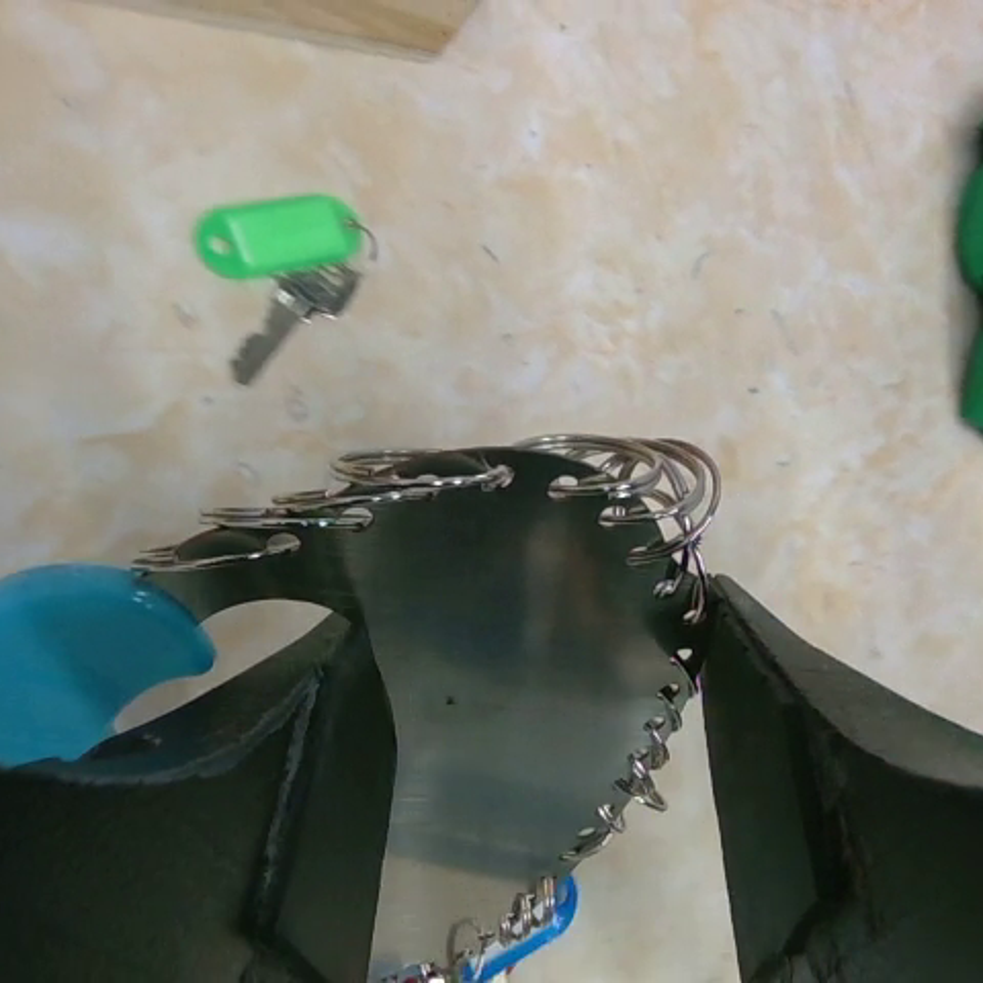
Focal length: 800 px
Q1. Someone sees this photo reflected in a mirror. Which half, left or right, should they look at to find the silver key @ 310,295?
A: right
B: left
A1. A

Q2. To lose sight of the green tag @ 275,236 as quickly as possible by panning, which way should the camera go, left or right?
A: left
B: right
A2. B

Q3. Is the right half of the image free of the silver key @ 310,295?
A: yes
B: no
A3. A

